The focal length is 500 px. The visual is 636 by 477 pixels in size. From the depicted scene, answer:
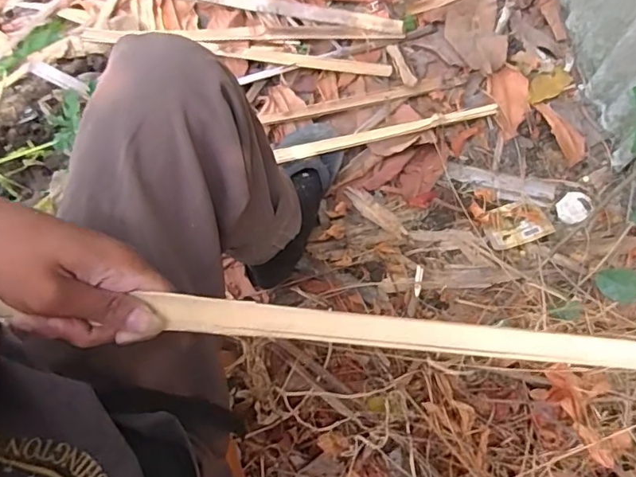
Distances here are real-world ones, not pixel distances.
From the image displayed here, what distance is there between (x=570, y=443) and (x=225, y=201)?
582 mm

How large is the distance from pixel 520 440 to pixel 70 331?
62.5cm

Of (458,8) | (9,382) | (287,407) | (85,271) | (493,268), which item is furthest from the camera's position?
(458,8)

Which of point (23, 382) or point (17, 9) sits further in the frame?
point (17, 9)

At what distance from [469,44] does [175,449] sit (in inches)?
33.16

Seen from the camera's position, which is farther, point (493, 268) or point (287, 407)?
point (493, 268)

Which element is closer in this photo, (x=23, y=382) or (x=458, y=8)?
(x=23, y=382)

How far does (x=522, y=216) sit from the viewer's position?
0.81m

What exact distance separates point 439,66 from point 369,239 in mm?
384

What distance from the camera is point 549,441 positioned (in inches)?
26.68

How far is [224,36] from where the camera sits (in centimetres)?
99.7

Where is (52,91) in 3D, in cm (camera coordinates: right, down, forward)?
(-46.3, -25.7, 92.5)

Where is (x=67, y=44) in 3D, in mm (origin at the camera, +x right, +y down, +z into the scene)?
(-467, -365, 990)

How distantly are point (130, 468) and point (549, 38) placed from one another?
985mm

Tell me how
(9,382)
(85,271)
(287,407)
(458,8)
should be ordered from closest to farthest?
(85,271), (9,382), (287,407), (458,8)

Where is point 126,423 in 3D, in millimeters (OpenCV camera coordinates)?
(-167, 164, 453)

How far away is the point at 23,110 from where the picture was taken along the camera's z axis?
0.91 meters

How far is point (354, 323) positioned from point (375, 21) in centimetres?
82.9

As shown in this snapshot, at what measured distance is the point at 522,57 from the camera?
0.91 meters

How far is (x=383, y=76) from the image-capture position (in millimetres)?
951

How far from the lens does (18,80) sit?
99.6 centimetres

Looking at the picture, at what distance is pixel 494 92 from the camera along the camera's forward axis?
2.976ft

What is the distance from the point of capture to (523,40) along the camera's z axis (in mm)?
906
